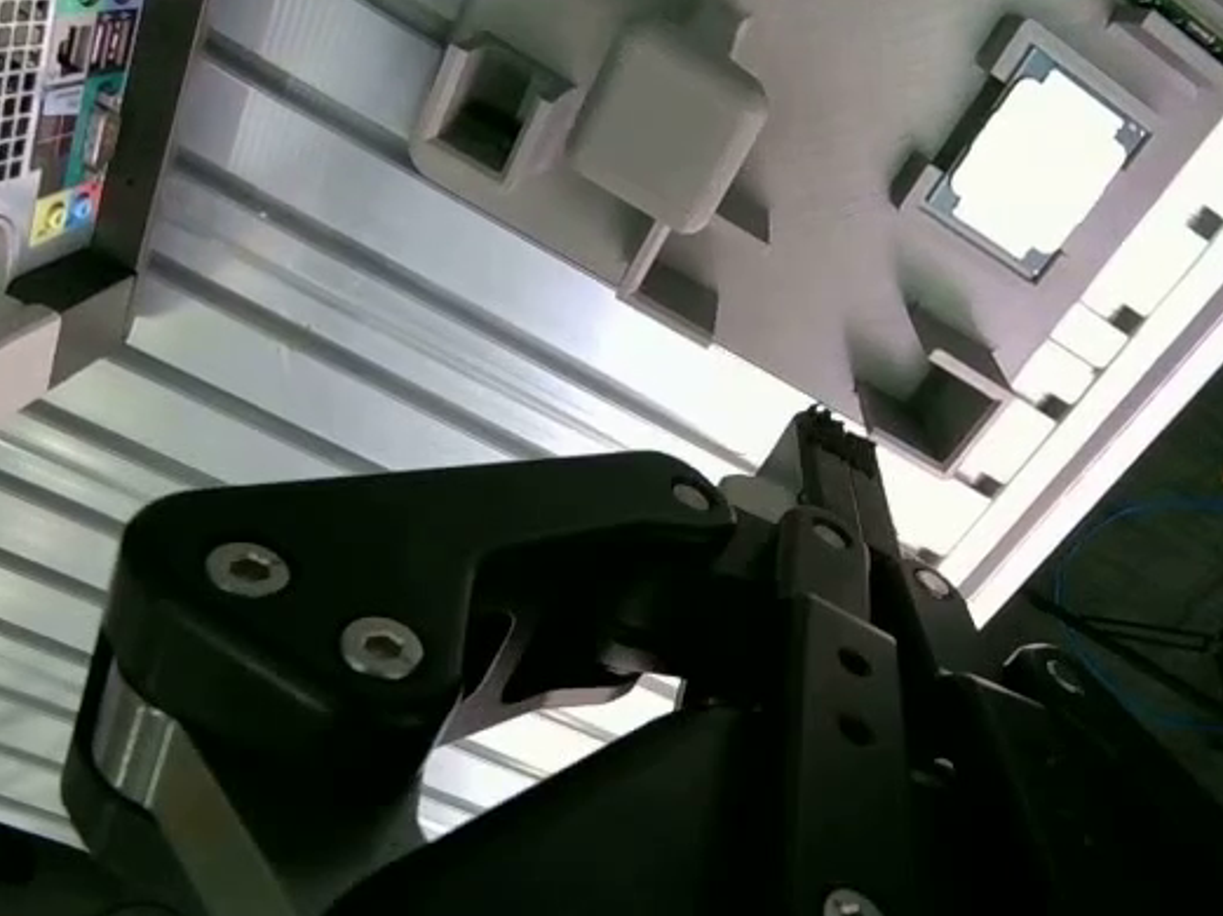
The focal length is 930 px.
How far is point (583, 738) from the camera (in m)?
0.438
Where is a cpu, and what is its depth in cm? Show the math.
Position in the image: (1034, 158)
Edge pixels: (980, 127), (1093, 204)
Size in pixels = √((1093 - 980)² + (204 - 127)²) = 137 px
True size ≈ 4.4 cm
Distance = focal length · true size / size in pixels = 930 · 4.4 / 137 = 29.9 cm
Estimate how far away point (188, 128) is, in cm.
30.0
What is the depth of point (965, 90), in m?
0.286
